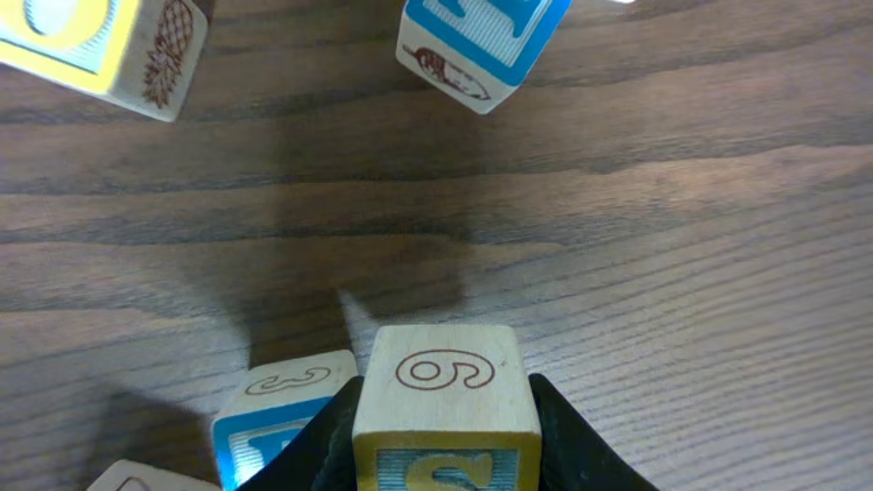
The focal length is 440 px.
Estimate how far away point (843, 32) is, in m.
0.14
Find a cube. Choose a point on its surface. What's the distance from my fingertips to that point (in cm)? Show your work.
Where the fingertips would meet: at (435, 402), depth ~ 9.5 cm
Cube: at (446, 434), depth ~ 6.9 cm
Forward = object depth - fingertip depth = 6.9 - 9.5 = -2.6 cm
Right of the fingertips ~ 0.2 cm
Down from the fingertips ~ -0.4 cm
Distance = sqrt(forward**2 + right**2 + down**2) = sqrt((-2.6)**2 + 0.2**2 + (-0.4)**2) = 2.6 cm
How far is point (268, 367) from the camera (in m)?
0.12
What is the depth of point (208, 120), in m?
0.12
